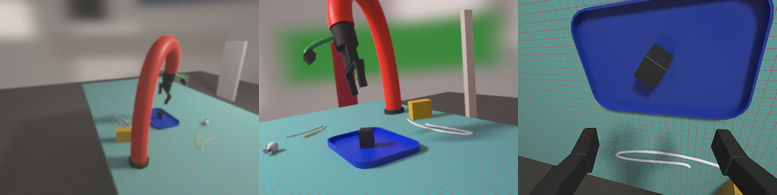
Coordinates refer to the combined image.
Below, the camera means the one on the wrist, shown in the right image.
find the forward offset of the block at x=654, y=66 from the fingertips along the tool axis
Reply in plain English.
The block at x=654, y=66 lies ahead of the gripper tips, along the gripper axis, by 10.5 centimeters.
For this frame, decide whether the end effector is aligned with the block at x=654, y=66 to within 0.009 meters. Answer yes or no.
No
